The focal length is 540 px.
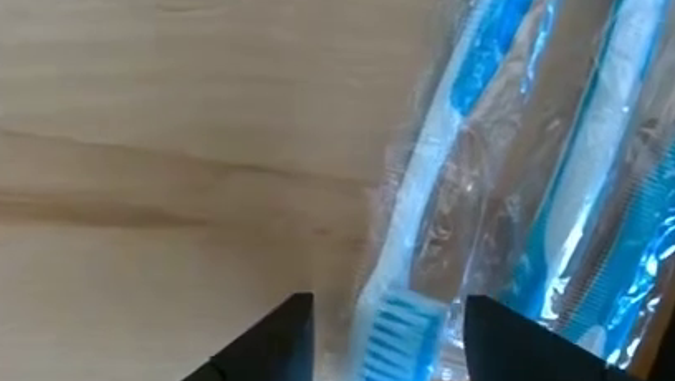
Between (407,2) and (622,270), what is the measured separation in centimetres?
7.2

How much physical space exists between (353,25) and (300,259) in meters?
0.045

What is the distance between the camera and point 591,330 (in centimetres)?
11.5

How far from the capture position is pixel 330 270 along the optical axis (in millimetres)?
110

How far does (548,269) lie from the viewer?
111mm

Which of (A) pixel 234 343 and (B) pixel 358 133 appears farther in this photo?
(B) pixel 358 133

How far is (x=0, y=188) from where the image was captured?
0.092 metres

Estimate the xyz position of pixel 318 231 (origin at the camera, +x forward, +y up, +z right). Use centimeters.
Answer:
(10.7, -0.8, -0.4)

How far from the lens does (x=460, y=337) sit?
0.384ft

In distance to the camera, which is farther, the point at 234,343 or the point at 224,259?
the point at 224,259

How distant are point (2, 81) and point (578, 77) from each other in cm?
10.3

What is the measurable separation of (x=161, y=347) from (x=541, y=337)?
0.072 m

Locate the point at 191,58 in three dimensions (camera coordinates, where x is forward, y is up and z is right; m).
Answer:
(0.094, 0.022, -0.025)

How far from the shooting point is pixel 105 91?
0.303 feet

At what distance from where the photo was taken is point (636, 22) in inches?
4.09

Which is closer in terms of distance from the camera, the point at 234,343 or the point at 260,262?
the point at 234,343

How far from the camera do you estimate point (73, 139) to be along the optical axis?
0.305 ft

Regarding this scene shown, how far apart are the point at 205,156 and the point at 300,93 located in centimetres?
2.1

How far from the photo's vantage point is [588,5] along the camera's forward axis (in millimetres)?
104

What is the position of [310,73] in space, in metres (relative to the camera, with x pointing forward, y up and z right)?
(0.099, 0.021, -0.005)
